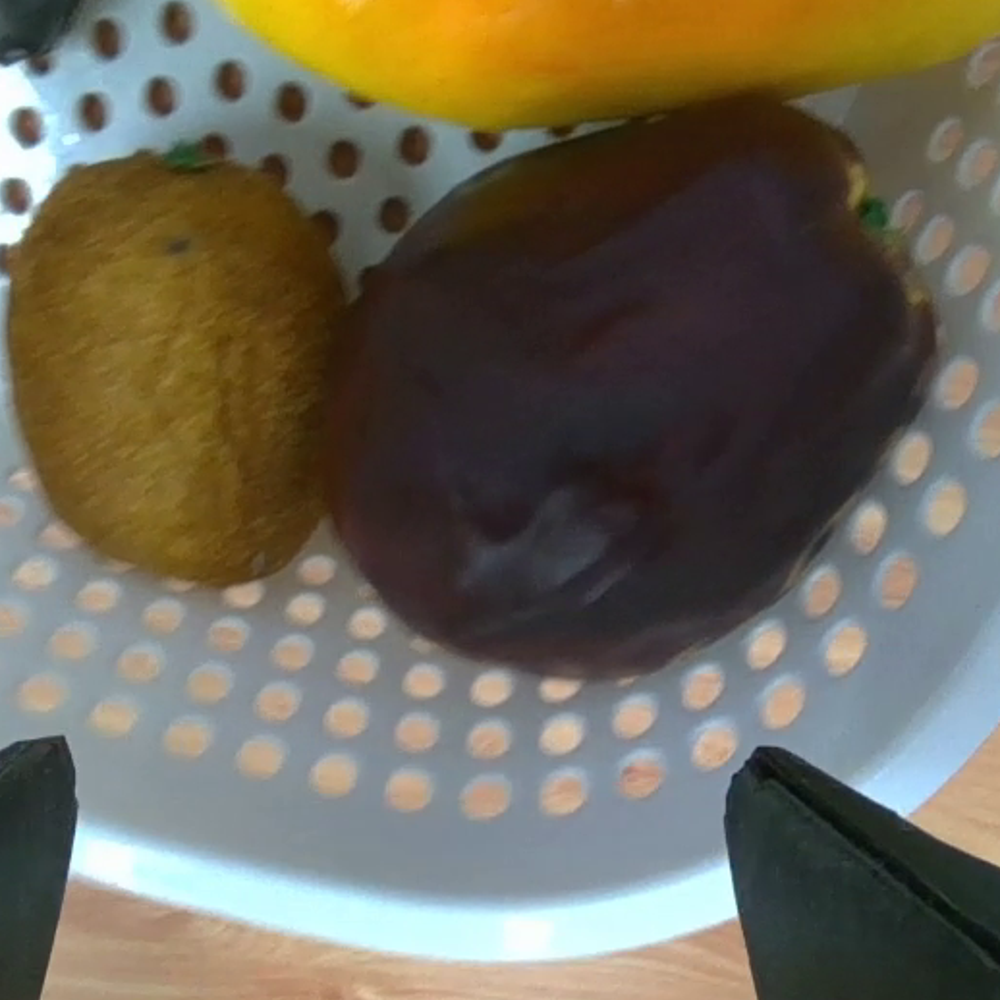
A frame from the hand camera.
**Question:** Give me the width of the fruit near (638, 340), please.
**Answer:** 7.9 cm

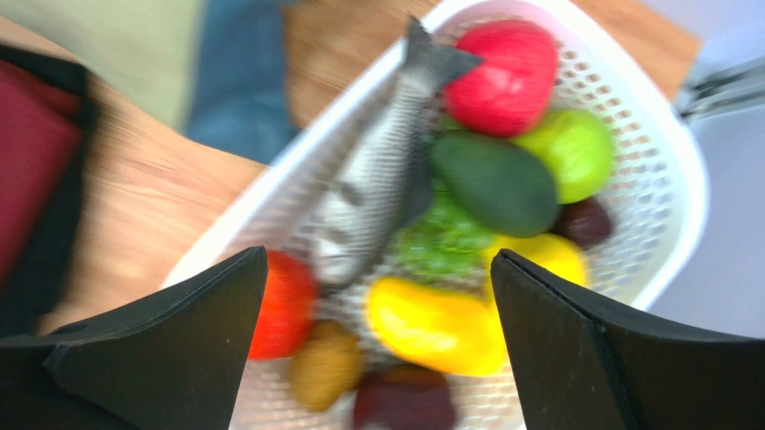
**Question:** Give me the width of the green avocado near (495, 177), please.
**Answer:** 5.2 cm

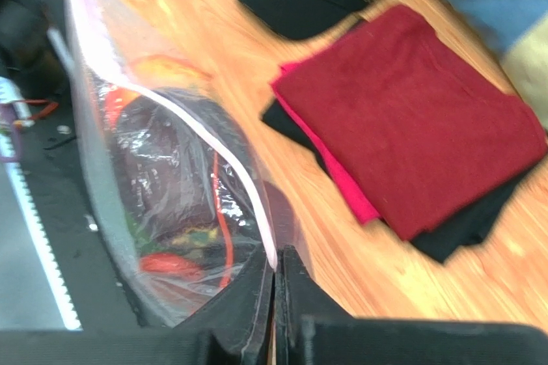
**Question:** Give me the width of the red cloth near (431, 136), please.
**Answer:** 25.8 cm

